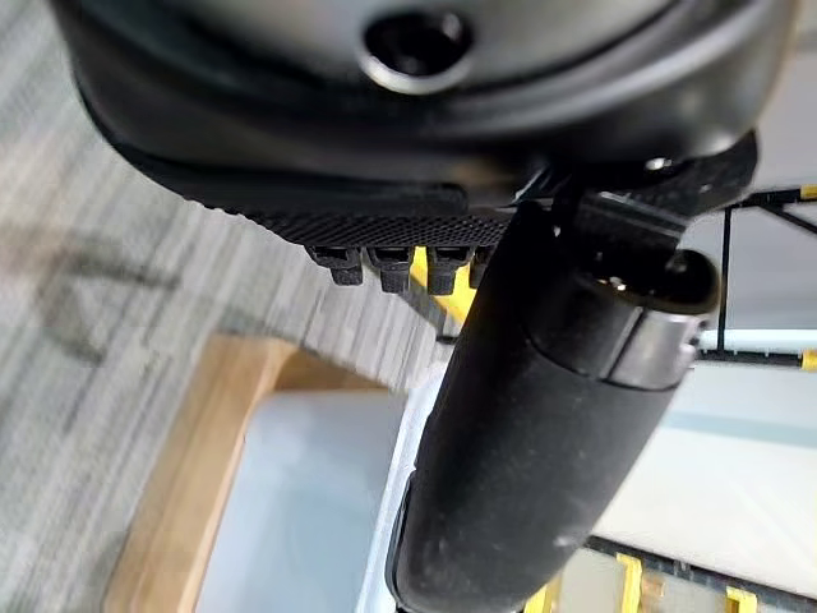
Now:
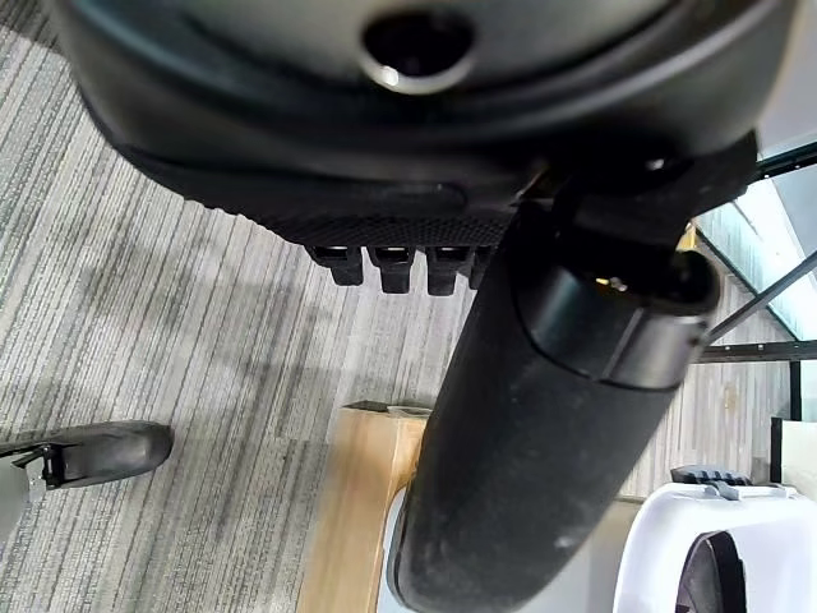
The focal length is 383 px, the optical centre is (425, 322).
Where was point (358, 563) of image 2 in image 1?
[212, 455]
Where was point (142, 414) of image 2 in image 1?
out of view
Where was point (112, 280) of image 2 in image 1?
out of view
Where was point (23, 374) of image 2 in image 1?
out of view
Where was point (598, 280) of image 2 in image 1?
on the gripper
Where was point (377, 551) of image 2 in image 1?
[234, 442]
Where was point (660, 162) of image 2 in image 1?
on the gripper
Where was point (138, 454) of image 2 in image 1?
out of view
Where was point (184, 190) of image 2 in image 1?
on the gripper
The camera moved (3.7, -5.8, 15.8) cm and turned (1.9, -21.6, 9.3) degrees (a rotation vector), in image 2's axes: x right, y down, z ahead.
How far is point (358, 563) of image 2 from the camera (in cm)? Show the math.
In image 1: (212, 455)
Lens distortion: small
Without the rotation = (212, 455) rotated by (-1.9, 21.6, -9.3) degrees = (395, 472)
Parallax in y = 472 - 563 = -91 px
Pixels from centre = 472 - 322 = 150 px
Depth = (focal length * move down - pixels from centre * move ahead) / parallax = (383 * (-5.8) - 150 * 15.8) / (-91) = (-2221.4 - 2370) / (-91) = -4591.4 / (-91) = 50.5 cm
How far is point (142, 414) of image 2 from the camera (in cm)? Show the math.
In image 1: out of view, so can't triangulate
Depth: about 49.5 cm
